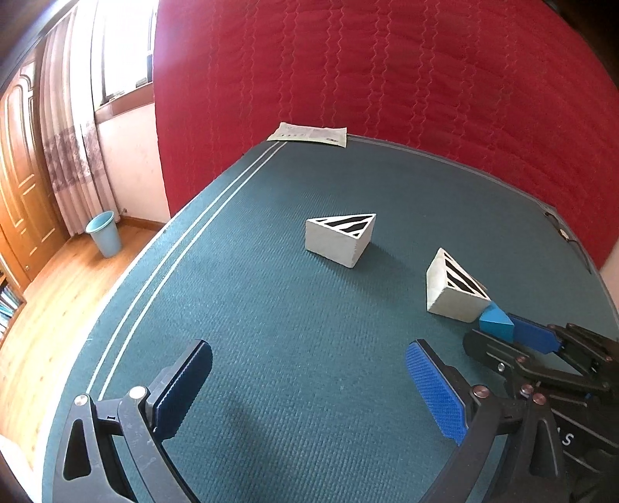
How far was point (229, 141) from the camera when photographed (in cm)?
54.1

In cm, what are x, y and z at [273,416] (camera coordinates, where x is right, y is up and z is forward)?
(-2.0, -7.7, 11.0)

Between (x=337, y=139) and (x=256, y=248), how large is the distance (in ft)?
1.06

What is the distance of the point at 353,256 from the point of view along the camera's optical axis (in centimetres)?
17.7

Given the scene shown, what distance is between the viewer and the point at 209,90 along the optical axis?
45.0cm

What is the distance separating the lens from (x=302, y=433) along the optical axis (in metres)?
0.10

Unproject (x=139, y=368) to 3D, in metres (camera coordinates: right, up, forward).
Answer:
(-0.112, -0.063, 0.117)

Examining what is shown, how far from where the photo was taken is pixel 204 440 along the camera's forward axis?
0.10m

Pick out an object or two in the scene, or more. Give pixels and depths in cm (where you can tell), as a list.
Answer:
- green tabletop [271, 329]: 14.8 cm
- printed paper sheet [310, 134]: 41.2 cm
- red quilted cover [387, 69]

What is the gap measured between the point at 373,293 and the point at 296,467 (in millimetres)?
127

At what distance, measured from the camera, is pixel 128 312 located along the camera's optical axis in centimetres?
14.3

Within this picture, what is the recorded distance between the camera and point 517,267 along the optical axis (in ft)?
0.67

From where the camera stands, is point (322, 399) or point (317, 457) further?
point (322, 399)

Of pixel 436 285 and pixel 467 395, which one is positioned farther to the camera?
pixel 436 285

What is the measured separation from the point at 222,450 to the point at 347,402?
0.07 m

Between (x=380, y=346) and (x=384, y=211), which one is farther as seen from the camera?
(x=384, y=211)

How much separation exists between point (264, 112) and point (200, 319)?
0.53 metres

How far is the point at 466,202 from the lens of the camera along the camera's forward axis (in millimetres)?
292
